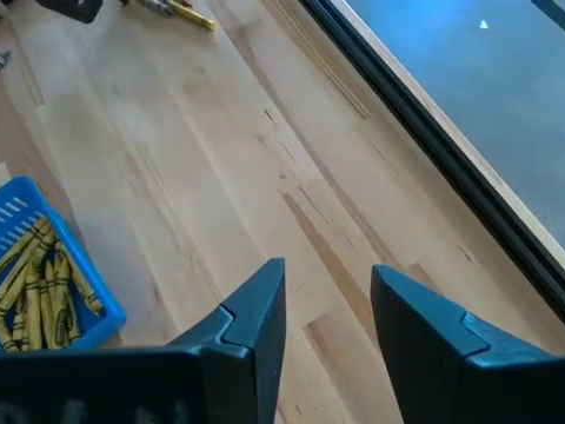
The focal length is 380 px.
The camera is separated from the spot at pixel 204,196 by 14 in.
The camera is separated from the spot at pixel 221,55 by 17 in.
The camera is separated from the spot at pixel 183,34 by 17 in.
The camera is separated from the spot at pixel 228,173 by 15 in.
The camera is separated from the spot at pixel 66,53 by 18 in.
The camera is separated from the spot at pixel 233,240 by 14 in.
